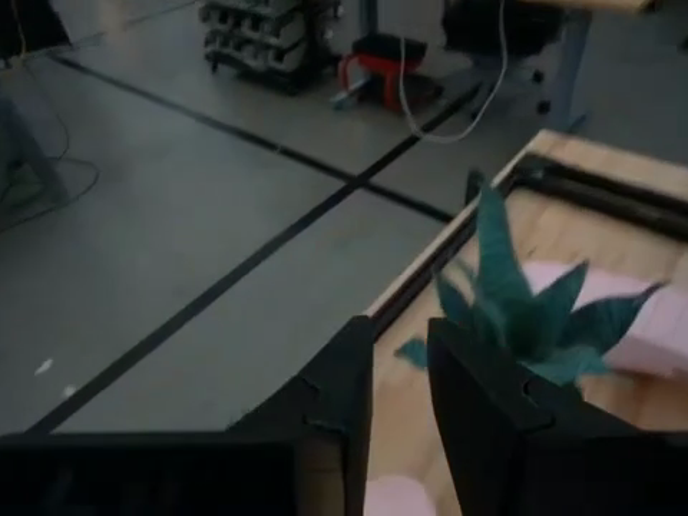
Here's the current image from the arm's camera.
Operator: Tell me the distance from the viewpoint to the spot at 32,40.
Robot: approx. 167.8 in
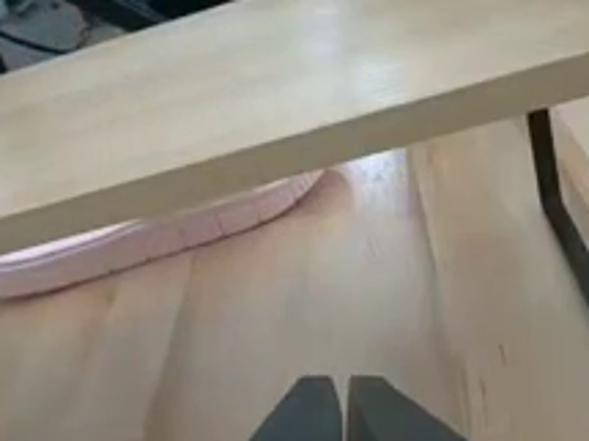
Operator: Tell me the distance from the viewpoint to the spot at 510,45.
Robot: approx. 9.6 in
